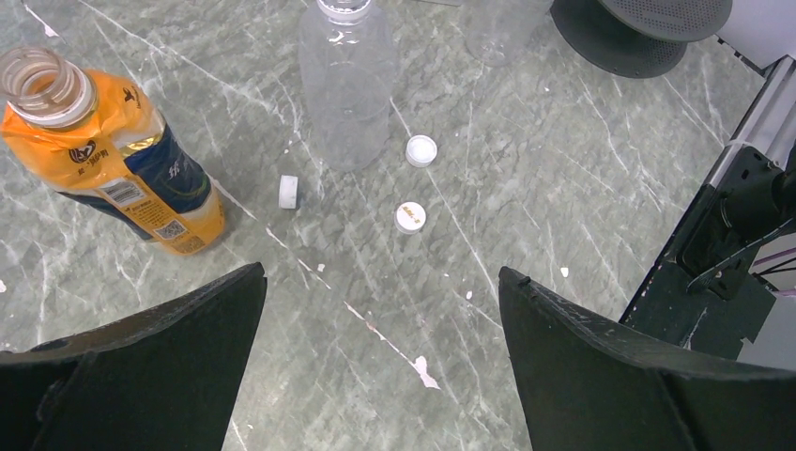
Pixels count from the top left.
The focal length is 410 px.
Determine if the end effector, advanced 1.2 inches along its pointing direction, would still be short of the bottle near (x=84, y=129). Return JSON.
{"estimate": true}
Left or right of the claw is the bottle near (x=84, y=129)? Return JSON.
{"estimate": "left"}
